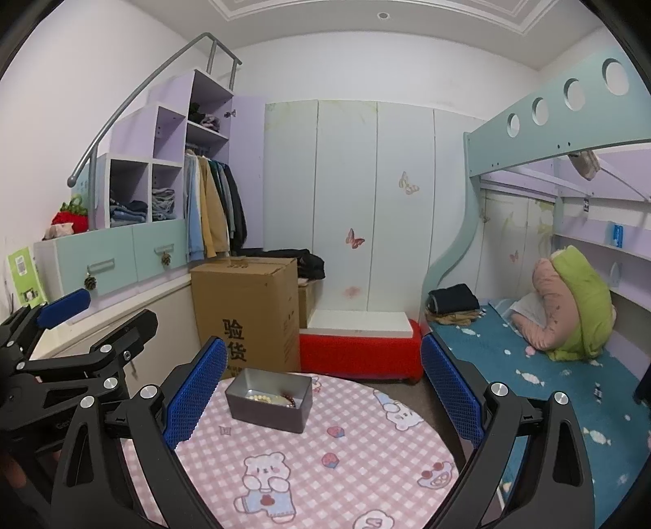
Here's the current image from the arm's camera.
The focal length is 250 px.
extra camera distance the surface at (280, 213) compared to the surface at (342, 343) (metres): 0.26
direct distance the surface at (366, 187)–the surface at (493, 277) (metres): 1.15
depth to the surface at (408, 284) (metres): 1.68
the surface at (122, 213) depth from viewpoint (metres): 0.76
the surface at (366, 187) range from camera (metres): 1.58
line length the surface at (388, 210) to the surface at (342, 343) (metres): 0.90
